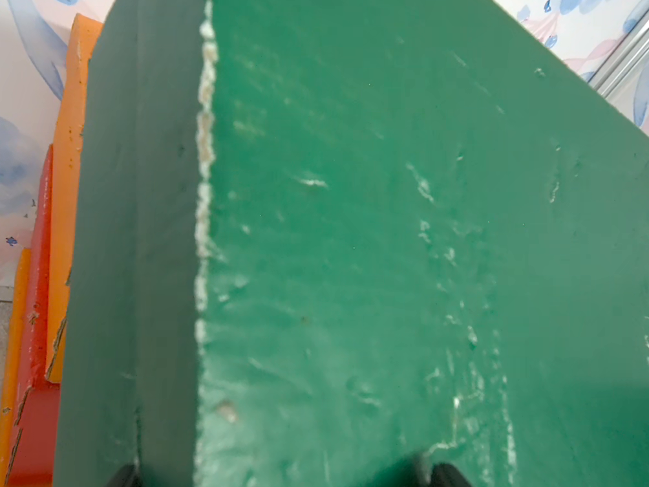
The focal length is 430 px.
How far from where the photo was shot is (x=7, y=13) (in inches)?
14.71

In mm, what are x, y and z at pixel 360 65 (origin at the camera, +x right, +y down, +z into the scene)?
(8, -41, 106)

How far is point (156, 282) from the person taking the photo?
0.082m

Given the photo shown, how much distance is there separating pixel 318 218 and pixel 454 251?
50mm

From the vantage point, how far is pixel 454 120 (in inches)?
5.32

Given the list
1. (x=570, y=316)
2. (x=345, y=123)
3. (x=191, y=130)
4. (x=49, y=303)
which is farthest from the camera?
(x=49, y=303)

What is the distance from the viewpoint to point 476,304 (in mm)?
127

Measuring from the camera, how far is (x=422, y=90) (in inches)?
4.89

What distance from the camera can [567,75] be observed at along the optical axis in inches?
8.34

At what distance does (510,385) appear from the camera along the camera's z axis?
133 millimetres

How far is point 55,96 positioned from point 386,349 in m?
0.473

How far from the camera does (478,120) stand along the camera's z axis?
5.73 inches

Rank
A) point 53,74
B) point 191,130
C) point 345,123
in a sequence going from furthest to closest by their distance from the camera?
point 53,74, point 345,123, point 191,130

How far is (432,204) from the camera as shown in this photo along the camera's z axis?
12.0cm

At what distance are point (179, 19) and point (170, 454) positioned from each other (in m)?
0.078

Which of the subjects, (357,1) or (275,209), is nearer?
(275,209)

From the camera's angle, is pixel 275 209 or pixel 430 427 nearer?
pixel 275 209

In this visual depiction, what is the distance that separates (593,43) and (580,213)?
1.935ft

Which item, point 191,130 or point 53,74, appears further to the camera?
point 53,74

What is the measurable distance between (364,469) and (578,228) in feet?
0.502

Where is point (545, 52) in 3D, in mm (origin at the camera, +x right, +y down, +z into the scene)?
(96, -79, 198)

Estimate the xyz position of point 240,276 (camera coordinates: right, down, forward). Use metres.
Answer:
(-0.015, 0.005, 0.076)

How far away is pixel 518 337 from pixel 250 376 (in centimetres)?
9.8
